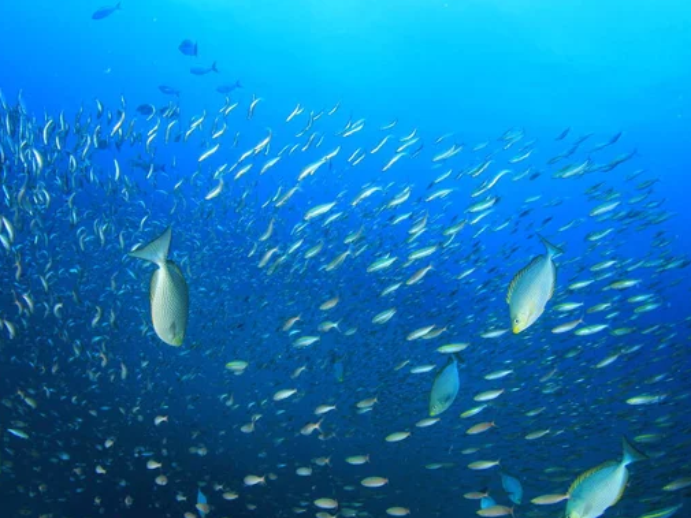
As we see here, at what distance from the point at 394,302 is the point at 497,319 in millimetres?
4123

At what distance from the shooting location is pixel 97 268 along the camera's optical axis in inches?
530

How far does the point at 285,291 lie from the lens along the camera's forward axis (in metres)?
14.3

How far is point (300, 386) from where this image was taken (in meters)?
19.6

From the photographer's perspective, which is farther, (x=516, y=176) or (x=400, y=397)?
(x=400, y=397)

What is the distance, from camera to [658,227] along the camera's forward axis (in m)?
19.6

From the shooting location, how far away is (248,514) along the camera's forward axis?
50.6 feet

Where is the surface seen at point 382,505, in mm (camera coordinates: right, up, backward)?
(1541, -10222, -19726)

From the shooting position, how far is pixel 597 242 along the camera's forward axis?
11582 mm

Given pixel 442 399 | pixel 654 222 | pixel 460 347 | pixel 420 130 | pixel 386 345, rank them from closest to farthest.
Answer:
pixel 442 399, pixel 460 347, pixel 654 222, pixel 386 345, pixel 420 130

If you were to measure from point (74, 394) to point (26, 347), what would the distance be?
142 inches

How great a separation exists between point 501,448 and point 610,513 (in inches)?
205

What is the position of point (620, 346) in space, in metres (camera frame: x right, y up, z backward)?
(5.85, -1.86, -10.10)

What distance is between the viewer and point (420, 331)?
25.4 feet

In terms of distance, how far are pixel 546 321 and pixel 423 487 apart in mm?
10161

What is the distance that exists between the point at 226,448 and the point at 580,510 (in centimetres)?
1637

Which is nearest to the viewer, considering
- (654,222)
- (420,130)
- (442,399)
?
(442,399)

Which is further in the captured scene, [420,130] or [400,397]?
[420,130]

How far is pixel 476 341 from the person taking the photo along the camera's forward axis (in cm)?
1483

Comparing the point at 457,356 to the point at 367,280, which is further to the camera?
the point at 367,280

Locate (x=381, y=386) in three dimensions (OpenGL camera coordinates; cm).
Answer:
(101, -361, -1349)

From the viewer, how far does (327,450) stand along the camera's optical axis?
61.6 ft

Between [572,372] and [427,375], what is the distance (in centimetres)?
452
